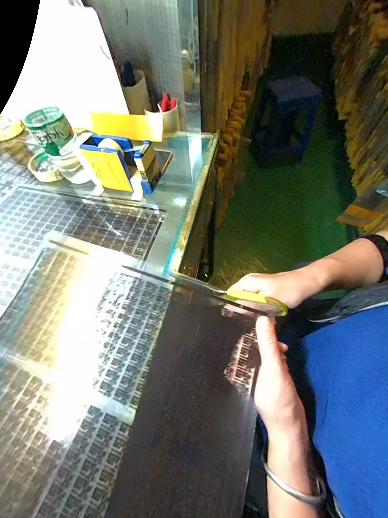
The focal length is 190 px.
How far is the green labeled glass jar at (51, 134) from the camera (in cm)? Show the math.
Opposite edges: (28, 114), (59, 155)
True size ≈ 9.0 cm
Size in the image = sqrt((59 - 28)^2 + (155 - 114)^2) = 51 px
Distance from the camera = focal length * true size / size in the image = 190 * 9.0 / 51 = 33.5 cm
